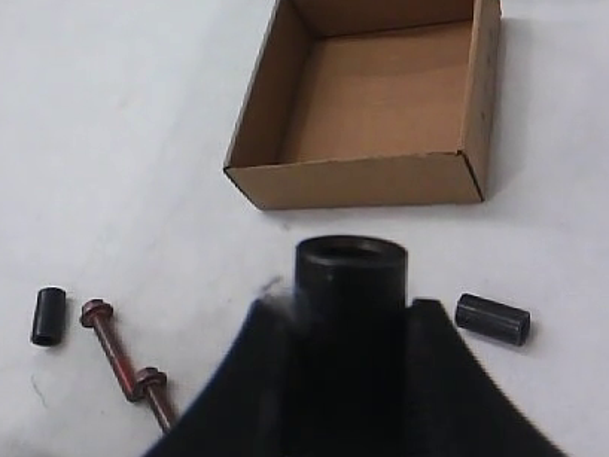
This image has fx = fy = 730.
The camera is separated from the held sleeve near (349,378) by 11 centimetres.
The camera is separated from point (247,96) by 46 centimetres.
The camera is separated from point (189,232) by 48 centimetres.
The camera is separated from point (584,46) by 43 centimetres.
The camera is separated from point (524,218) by 39 centimetres.
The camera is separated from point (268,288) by 44 centimetres.
